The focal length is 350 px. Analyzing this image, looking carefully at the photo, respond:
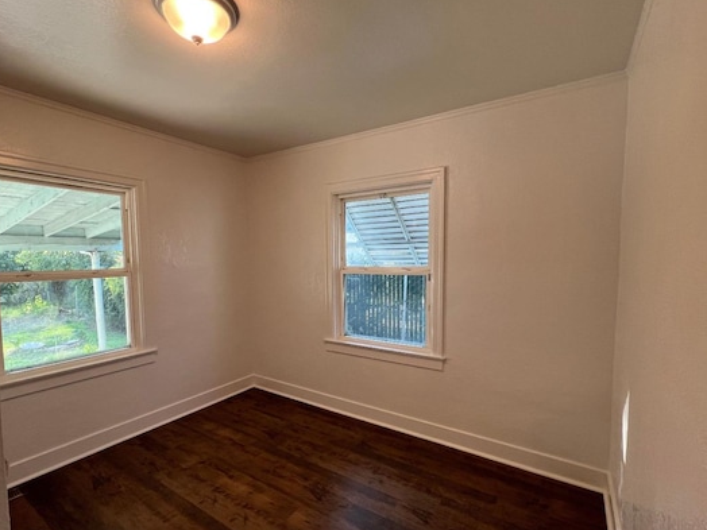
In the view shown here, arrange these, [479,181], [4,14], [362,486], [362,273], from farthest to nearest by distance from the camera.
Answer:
[362,273]
[479,181]
[362,486]
[4,14]

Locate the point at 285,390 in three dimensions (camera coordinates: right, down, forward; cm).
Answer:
(-69, 125, 339)

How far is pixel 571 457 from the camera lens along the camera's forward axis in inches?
86.3

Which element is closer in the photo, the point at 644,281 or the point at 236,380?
the point at 644,281

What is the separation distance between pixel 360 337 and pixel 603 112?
220cm

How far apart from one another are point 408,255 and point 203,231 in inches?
72.7

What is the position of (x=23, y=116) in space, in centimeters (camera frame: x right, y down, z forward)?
(-202, -90, 206)

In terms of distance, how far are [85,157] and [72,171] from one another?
0.49 feet

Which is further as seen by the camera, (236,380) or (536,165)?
(236,380)

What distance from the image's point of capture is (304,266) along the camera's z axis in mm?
3242

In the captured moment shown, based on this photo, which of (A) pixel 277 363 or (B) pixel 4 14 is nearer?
(B) pixel 4 14

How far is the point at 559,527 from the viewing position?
1.81 metres

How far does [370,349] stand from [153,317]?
5.91 feet

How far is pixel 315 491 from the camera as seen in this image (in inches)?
79.3

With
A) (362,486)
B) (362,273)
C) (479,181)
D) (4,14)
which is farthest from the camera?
(362,273)

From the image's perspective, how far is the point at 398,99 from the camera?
2.32 m

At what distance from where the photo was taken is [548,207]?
2246 millimetres

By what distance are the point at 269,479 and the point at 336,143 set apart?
8.43ft

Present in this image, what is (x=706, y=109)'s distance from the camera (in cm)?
89

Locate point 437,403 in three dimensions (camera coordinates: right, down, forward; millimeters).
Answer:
(619, 1046, 2622)

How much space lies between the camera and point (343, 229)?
313 cm

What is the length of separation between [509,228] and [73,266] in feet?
9.80

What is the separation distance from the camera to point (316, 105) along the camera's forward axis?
7.78ft
